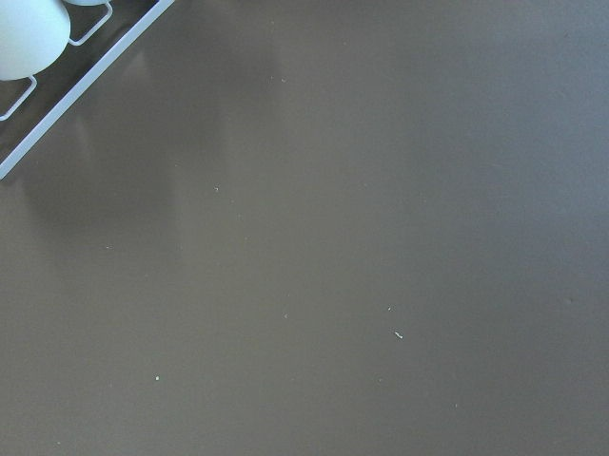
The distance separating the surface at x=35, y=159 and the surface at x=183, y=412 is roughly 0.247m.
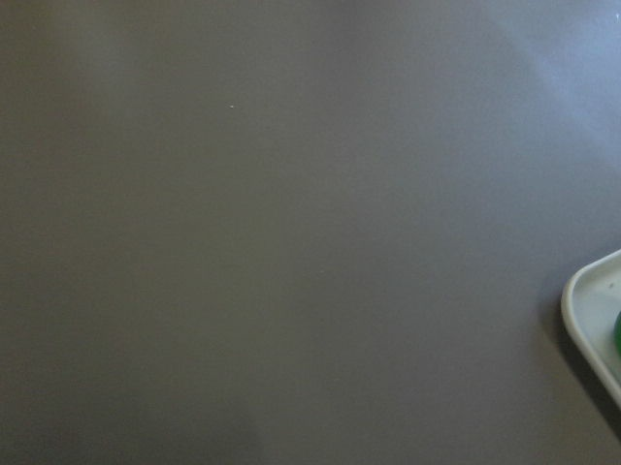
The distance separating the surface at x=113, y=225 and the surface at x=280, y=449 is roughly 0.156m.
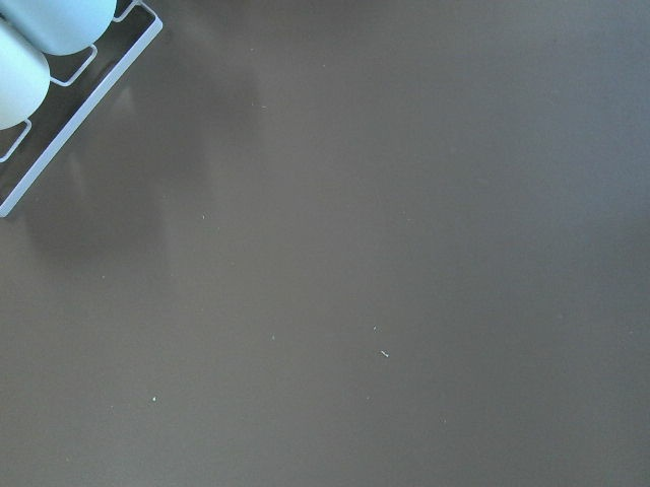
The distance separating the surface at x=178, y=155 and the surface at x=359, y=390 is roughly 0.262m.
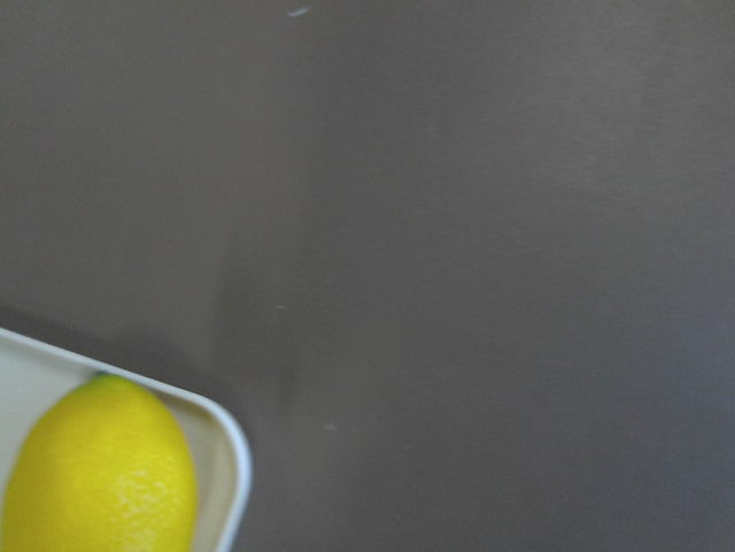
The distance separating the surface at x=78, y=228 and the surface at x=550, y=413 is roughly 0.237m.
